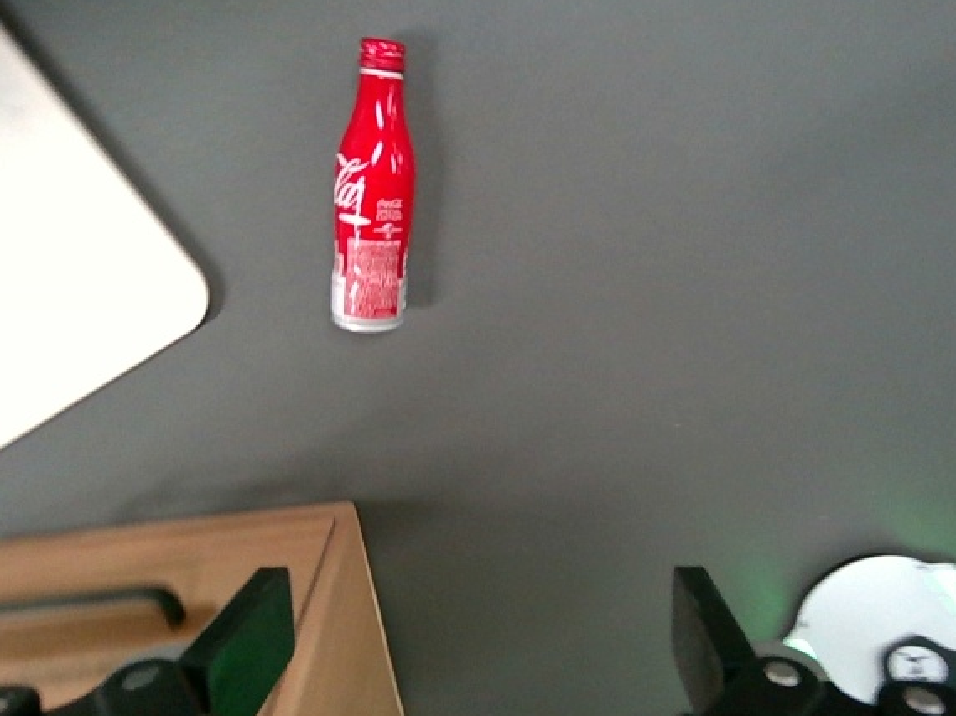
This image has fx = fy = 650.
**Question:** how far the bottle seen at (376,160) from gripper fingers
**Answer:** Approx. 0.315 metres.

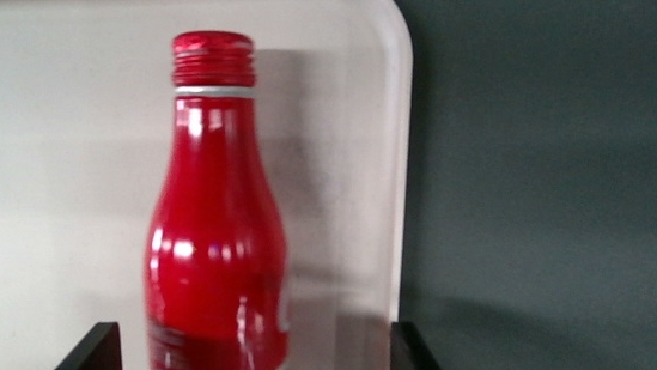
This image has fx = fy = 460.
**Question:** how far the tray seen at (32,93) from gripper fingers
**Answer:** Approx. 0.152 metres.

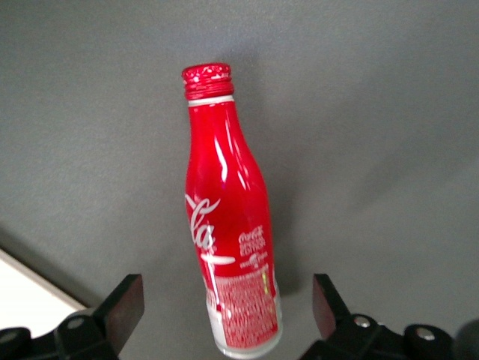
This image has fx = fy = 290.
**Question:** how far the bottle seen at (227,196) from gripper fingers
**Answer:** Approx. 0.044 metres.

